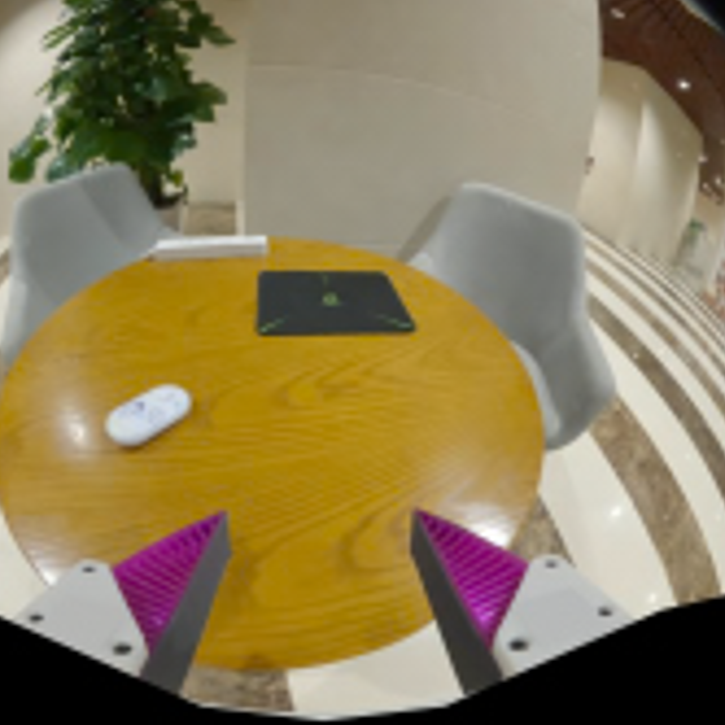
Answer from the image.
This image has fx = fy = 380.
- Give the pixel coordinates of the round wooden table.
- [294, 478]
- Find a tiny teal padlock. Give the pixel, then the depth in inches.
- No tiny teal padlock visible.
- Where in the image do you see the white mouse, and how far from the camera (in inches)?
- [146, 417], 14 inches
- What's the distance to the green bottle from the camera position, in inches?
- Not visible.
